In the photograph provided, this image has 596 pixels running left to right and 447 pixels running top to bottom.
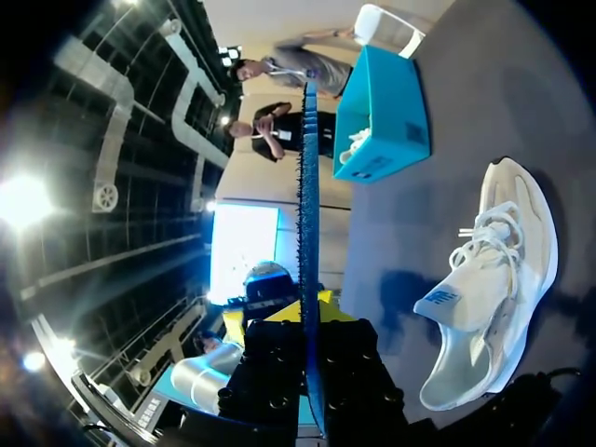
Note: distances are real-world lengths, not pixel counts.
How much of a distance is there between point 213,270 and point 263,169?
3.910 feet

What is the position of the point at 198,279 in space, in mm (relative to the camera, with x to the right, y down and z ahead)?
(-3830, 1730, 5735)

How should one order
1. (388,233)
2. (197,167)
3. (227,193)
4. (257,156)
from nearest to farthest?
1. (388,233)
2. (227,193)
3. (257,156)
4. (197,167)

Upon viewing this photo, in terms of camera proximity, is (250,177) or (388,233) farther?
(250,177)

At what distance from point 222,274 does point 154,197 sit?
369.9 cm

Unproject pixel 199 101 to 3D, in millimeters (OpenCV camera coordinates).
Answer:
(-3191, -3662, 4044)

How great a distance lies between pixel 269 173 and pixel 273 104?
0.739 meters

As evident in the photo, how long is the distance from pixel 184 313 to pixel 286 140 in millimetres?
6218

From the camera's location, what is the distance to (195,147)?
460.8 centimetres

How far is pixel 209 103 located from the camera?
176.83 inches

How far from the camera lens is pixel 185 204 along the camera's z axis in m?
4.813

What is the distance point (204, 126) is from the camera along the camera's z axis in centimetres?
465.8

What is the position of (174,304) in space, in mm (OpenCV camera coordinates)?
(-4175, 2292, 4601)

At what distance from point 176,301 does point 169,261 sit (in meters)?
1.363

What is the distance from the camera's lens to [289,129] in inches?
64.86

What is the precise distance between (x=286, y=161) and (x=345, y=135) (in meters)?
1.496

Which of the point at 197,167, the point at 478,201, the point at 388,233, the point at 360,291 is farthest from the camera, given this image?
the point at 197,167

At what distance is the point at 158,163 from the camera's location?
11.566 ft

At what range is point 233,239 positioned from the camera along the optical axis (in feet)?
5.969

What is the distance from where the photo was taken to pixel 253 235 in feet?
6.079

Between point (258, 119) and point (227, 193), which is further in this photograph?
point (227, 193)

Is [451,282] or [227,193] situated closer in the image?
[451,282]

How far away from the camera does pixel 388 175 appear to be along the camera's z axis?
0.536 meters
